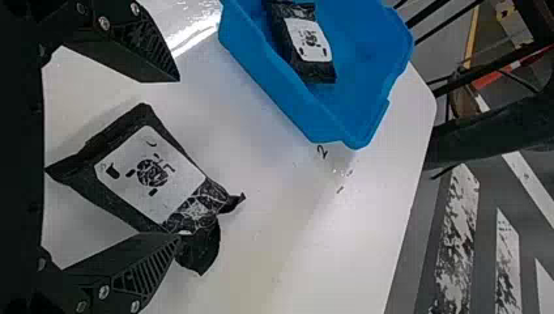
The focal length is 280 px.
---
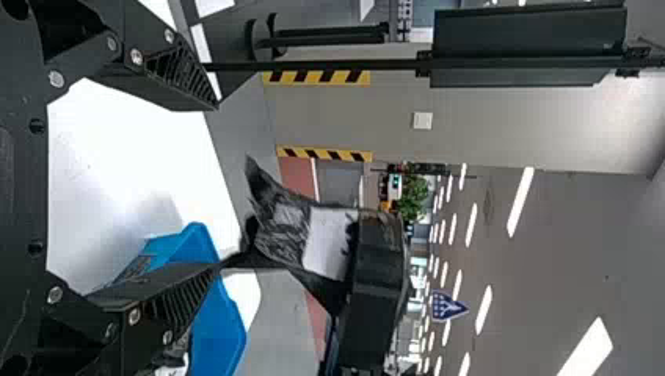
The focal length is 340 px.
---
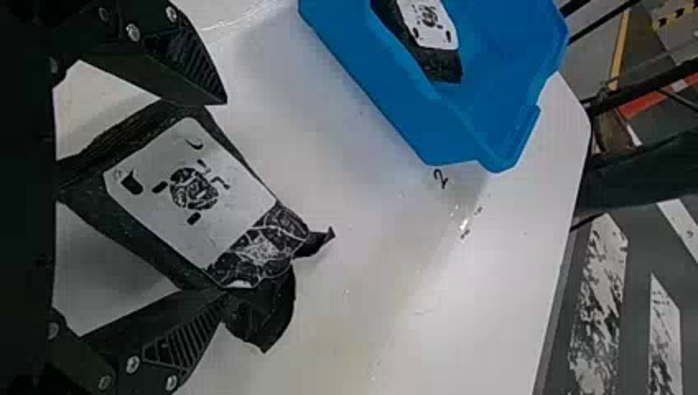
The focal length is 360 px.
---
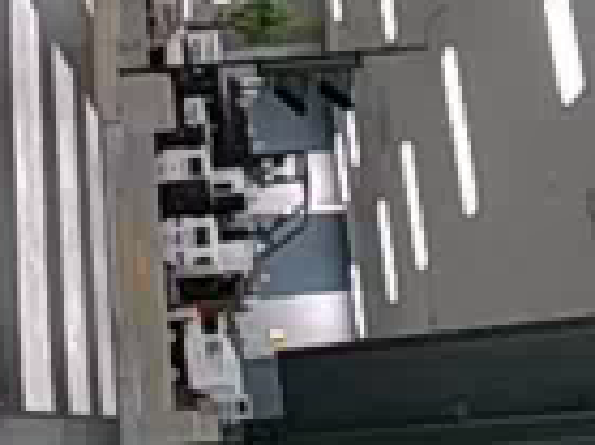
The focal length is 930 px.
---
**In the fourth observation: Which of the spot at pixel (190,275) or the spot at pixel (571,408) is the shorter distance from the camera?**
I'd say the spot at pixel (571,408).

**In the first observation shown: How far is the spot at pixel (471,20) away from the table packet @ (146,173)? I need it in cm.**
approx 541.8 centimetres

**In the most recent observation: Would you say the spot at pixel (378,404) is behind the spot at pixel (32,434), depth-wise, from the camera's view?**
No

